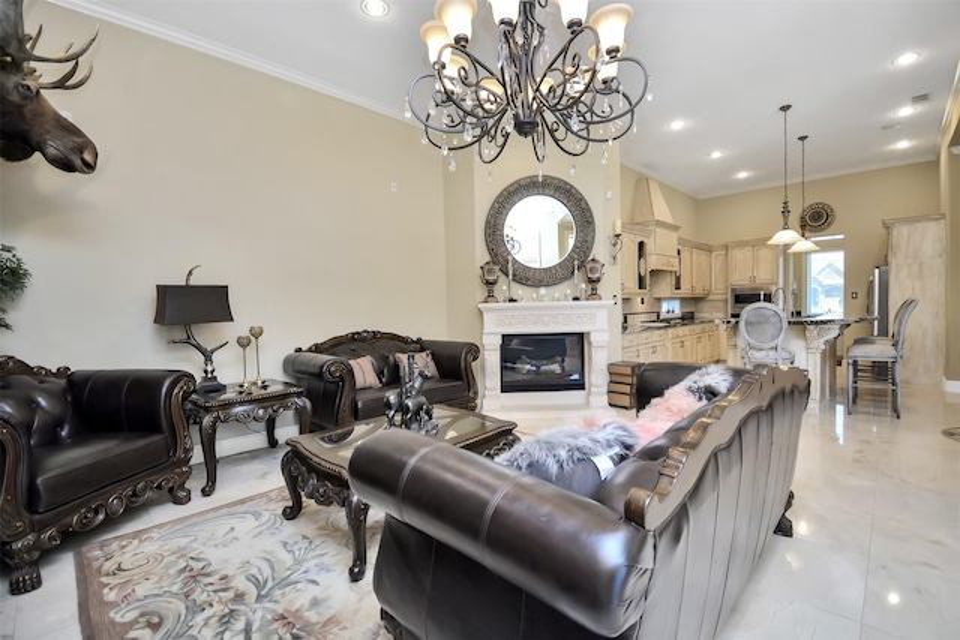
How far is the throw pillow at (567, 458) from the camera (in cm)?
108.3
